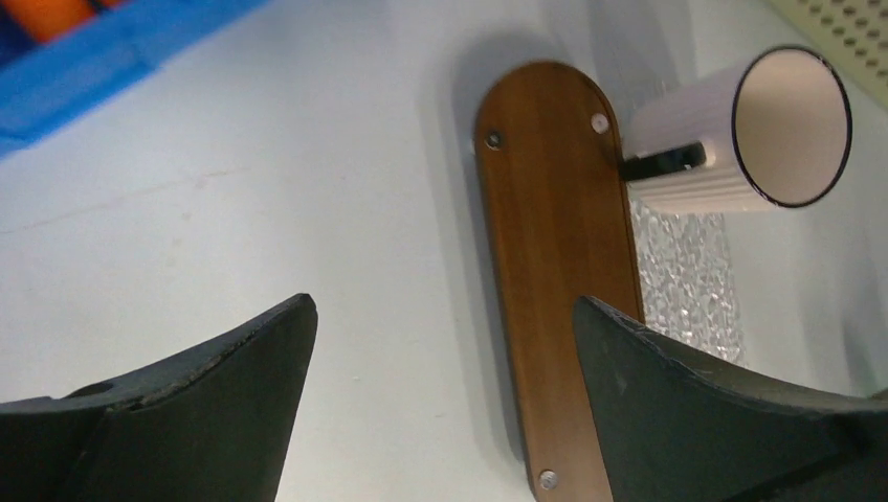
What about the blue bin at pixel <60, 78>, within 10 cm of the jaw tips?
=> no
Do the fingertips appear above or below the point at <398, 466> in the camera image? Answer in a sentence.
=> In the camera image, the fingertips are above the point at <398, 466>.
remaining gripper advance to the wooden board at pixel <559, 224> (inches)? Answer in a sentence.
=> Ignoring sideways offset, the wooden board at pixel <559, 224> is ahead of the fingertips along the gripper's axis by 4.6 in.
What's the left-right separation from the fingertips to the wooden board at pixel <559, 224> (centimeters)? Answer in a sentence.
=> Compared with the fingertips, the wooden board at pixel <559, 224> sits off to the side by 7.4 cm to the right.
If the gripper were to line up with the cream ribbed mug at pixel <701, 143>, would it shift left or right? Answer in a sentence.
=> With respect to the fingers, the cream ribbed mug at pixel <701, 143> is located on the right.
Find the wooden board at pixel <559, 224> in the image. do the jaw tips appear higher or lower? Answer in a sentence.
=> The jaw tips are lower in the image.
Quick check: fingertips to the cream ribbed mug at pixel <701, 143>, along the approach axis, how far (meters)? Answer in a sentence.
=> To be level with the cream ribbed mug at pixel <701, 143>, the gripper must still advance 0.116 m.
